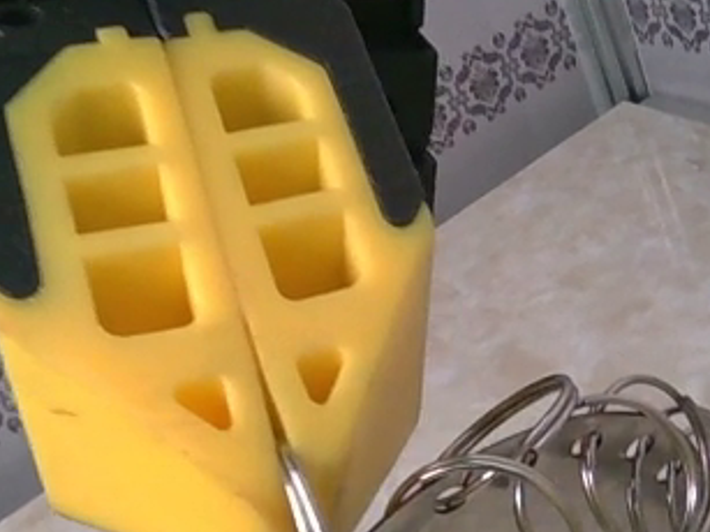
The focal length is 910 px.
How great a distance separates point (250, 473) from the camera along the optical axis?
0.09 metres

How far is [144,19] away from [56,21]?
0.039 feet

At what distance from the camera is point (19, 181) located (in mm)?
104

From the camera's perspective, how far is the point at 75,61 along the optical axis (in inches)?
4.47

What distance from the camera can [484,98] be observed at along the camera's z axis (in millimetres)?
848

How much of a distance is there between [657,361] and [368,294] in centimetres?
49.1

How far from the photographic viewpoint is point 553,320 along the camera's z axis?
633 mm

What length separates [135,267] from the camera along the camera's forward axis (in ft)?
0.33

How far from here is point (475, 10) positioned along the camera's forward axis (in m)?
0.81

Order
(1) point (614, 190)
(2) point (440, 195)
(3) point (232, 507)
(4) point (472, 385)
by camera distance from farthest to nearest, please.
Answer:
(2) point (440, 195) > (1) point (614, 190) > (4) point (472, 385) > (3) point (232, 507)

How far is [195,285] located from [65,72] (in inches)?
1.31

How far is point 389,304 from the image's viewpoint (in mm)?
103

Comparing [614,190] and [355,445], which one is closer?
[355,445]

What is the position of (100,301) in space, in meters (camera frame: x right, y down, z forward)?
(-0.028, 0.004, 0.101)

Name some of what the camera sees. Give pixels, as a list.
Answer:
- keyring (644, 475)

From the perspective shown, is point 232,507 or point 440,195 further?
point 440,195

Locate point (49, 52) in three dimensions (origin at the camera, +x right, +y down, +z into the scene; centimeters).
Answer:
(-3.8, -2.6, 11.5)

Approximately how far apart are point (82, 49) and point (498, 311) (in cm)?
57.6
